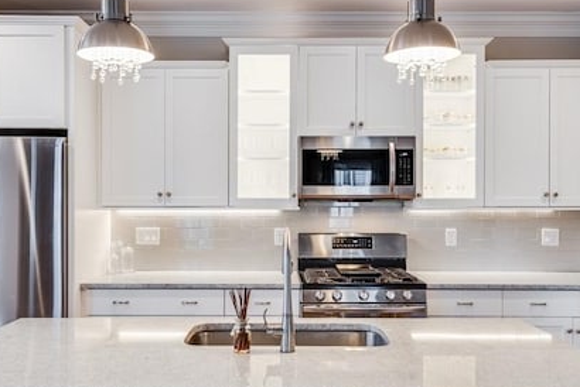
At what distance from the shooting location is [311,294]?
3.74 metres

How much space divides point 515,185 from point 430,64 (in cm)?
215

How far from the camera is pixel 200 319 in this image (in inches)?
103

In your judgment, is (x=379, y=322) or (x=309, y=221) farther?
(x=309, y=221)

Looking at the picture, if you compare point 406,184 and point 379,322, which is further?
point 406,184

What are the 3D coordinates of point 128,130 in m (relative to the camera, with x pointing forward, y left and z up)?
(4.14, 1.09, 0.42)

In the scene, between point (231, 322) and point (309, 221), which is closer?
point (231, 322)

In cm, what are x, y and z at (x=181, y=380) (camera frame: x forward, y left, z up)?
(169, 30, -52)

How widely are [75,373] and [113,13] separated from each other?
1.25m

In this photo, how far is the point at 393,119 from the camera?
13.6 feet

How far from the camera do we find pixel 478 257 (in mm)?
4504

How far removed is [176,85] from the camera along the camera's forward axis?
416 centimetres

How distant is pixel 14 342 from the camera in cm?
215

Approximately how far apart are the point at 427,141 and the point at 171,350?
8.88ft

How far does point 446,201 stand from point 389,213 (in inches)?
18.2

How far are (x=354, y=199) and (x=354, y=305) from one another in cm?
92

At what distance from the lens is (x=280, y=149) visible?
416 cm

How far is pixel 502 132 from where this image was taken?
4193 millimetres

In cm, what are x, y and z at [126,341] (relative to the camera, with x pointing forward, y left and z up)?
(218, 59, -53)

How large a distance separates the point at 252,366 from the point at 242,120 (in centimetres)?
254

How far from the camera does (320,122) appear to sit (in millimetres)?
4133
